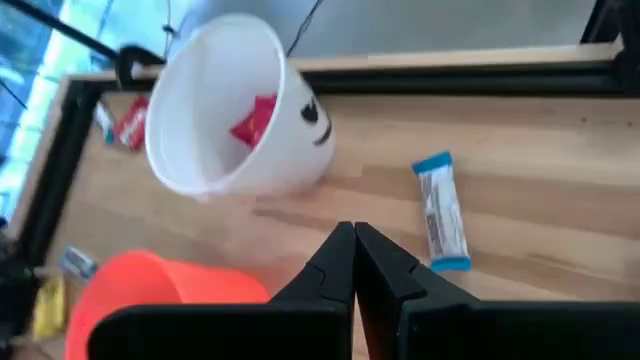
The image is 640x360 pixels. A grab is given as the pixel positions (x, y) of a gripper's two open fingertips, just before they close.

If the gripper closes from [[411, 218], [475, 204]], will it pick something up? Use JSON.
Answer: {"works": true}

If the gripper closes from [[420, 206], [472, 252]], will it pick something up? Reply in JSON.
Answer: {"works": false, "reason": "too_narrow"}

